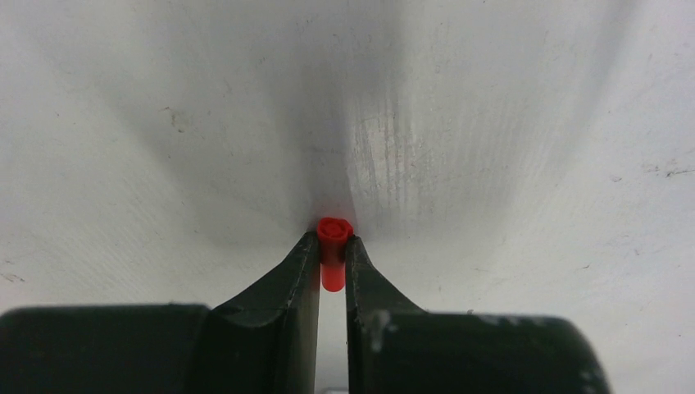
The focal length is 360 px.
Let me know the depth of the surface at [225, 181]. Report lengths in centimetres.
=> 12.2 cm
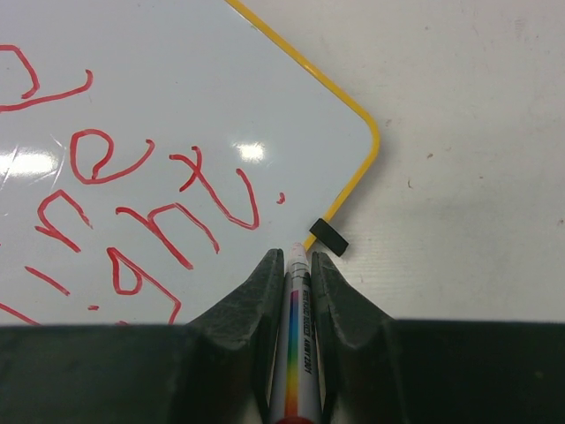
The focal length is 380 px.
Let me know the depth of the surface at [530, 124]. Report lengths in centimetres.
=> 28.9 cm
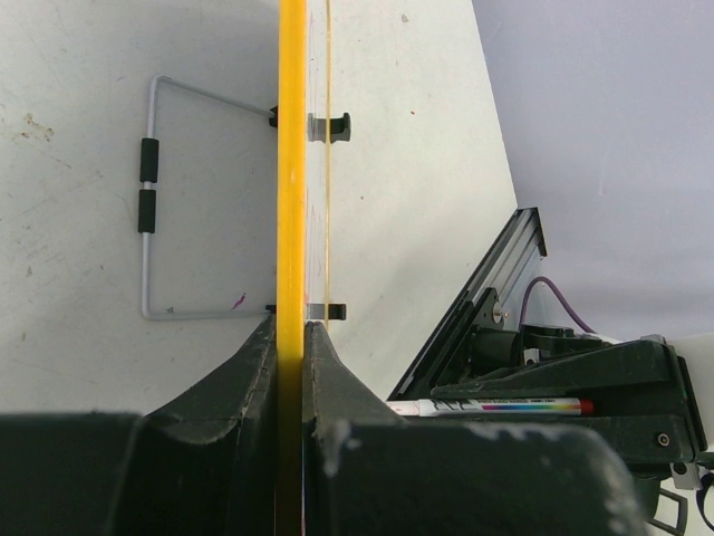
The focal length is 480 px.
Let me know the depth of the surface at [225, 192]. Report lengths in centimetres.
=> 33.4 cm
